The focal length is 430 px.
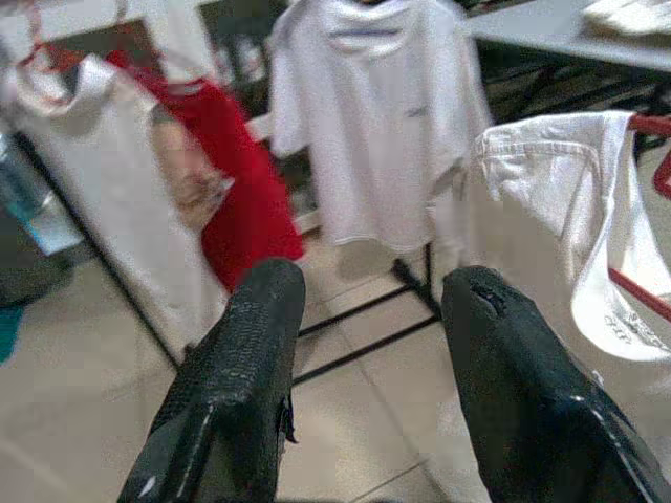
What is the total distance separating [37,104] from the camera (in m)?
0.57

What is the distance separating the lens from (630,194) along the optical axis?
0.27m

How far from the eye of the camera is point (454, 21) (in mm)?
644

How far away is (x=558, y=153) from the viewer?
29.5 centimetres

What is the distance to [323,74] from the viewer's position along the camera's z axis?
0.79 metres

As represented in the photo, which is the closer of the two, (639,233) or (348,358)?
(639,233)

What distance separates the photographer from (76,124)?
58.5 centimetres

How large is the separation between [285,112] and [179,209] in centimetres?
34.1

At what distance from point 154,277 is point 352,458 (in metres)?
0.54

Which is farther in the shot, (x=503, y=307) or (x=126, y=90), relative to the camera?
(x=126, y=90)

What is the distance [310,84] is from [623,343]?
695 mm

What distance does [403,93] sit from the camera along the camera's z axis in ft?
2.44

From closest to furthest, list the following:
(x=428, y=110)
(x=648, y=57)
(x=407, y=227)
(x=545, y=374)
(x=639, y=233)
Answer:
1. (x=545, y=374)
2. (x=639, y=233)
3. (x=648, y=57)
4. (x=428, y=110)
5. (x=407, y=227)

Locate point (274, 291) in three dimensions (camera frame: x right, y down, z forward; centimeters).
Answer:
(-1.2, 0.8, 8.1)

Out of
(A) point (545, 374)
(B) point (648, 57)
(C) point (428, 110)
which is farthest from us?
(C) point (428, 110)

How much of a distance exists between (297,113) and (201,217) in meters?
0.33

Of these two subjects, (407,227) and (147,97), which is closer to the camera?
(147,97)

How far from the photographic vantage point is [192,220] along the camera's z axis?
0.62 metres

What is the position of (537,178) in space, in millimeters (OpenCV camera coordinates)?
(145, -53, 308)

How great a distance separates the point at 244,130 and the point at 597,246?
18.59 inches

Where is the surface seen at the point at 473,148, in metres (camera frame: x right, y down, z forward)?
(0.109, -0.083, 0.341)

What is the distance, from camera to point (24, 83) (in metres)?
0.58

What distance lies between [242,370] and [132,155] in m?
0.62
